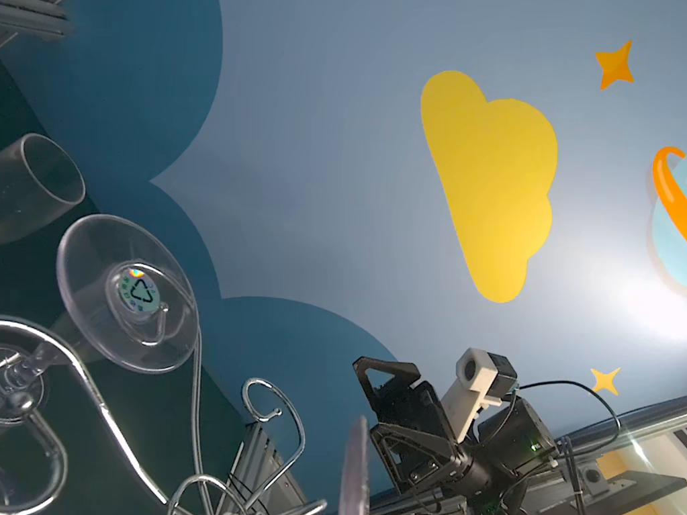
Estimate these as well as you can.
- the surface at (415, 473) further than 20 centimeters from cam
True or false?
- true
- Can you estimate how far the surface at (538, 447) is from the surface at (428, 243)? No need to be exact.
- 38 centimeters
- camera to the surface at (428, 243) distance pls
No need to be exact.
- 77 centimeters
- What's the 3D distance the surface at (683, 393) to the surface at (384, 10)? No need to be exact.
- 82 centimeters
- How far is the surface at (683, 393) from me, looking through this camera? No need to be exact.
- 83 centimeters
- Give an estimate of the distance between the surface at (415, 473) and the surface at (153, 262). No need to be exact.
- 30 centimeters
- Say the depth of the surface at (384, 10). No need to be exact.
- 68 centimeters
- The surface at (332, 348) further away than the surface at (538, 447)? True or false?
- true
